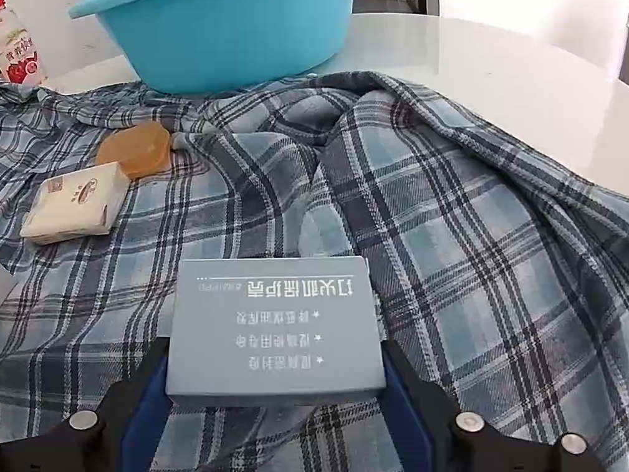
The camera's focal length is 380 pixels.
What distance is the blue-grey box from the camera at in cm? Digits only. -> 10.9
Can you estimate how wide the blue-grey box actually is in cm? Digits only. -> 6.1
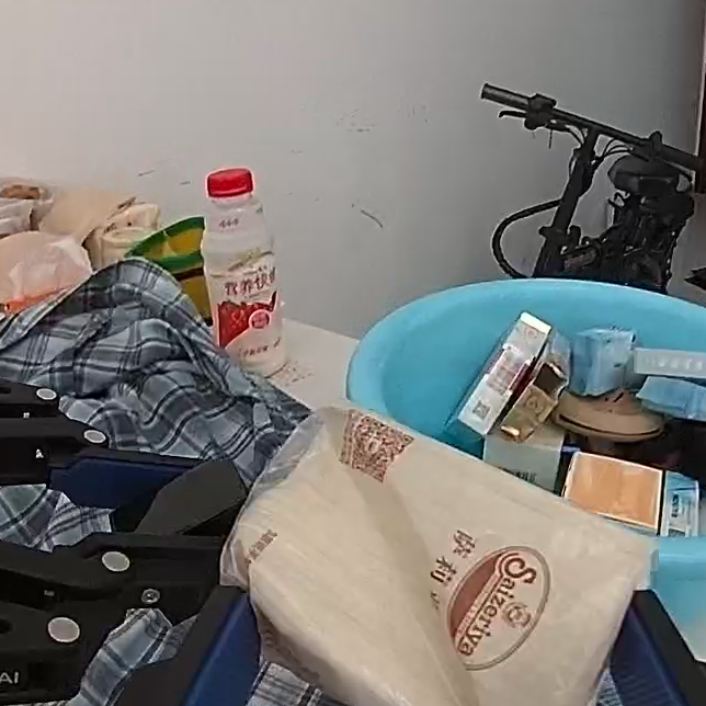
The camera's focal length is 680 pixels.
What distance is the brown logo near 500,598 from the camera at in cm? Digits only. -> 10.8
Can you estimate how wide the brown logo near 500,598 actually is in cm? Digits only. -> 1.5
